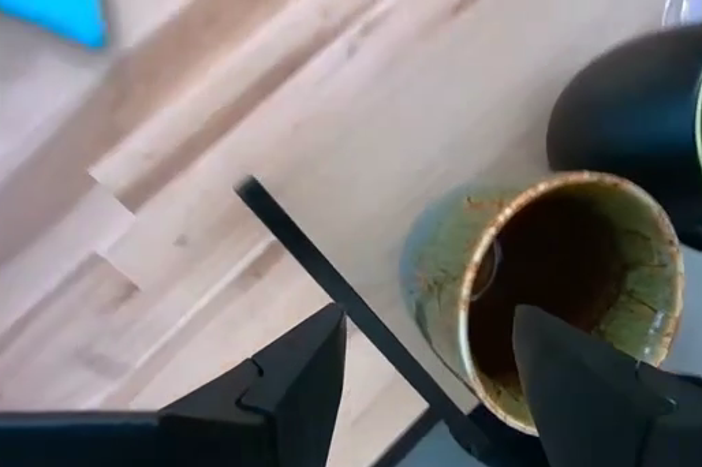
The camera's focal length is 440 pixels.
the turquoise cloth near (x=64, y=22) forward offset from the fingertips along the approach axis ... 0.24m.
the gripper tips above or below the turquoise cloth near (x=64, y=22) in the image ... Below.
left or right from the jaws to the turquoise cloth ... Left.
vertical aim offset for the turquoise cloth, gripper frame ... 0.10m up.
